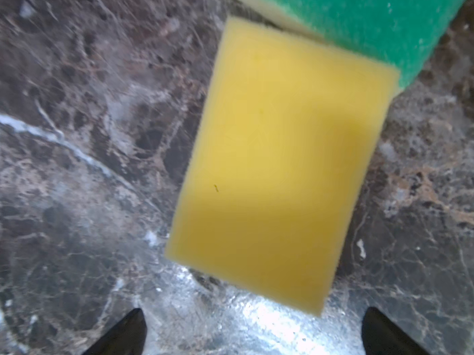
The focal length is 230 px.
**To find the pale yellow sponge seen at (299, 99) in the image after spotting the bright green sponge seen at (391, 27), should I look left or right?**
left

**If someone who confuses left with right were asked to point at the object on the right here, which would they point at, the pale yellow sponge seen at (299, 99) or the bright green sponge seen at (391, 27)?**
the pale yellow sponge

